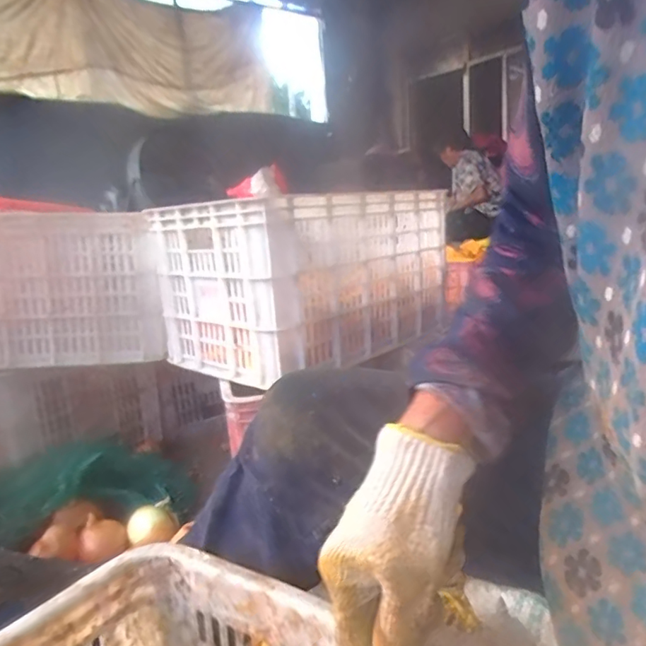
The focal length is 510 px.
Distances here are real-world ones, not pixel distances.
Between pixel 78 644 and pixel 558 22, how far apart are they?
491 mm

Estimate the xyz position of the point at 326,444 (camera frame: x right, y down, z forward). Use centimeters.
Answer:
(0.3, 9.7, 40.8)

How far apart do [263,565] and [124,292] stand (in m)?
0.724

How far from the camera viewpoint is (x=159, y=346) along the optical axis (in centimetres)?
106.3

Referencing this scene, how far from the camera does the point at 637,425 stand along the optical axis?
0.199 meters

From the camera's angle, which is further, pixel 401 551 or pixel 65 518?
pixel 65 518

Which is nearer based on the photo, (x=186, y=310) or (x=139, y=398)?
(x=186, y=310)

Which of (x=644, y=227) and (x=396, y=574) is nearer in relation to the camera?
(x=644, y=227)

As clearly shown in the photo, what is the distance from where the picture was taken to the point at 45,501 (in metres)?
0.908

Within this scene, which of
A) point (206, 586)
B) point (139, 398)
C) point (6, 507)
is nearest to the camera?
point (206, 586)

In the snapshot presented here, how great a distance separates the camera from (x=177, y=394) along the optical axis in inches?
53.87

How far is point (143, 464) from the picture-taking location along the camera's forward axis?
1.045 metres

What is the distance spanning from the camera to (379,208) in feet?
2.944

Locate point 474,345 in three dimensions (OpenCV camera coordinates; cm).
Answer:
(9.2, 1.3, 31.0)

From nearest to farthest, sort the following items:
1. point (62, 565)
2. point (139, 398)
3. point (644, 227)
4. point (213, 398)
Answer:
point (644, 227), point (62, 565), point (139, 398), point (213, 398)

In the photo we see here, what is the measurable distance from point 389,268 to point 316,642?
68.4 centimetres

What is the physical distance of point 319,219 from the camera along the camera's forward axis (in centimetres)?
78.6

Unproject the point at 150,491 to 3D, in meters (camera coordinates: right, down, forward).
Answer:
(-0.347, 0.338, 1.028)

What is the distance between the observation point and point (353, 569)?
10.66 inches

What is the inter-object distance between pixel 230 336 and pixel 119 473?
40.4 cm

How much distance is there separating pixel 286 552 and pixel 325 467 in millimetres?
84

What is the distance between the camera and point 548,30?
0.207 meters

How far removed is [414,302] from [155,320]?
0.524 metres
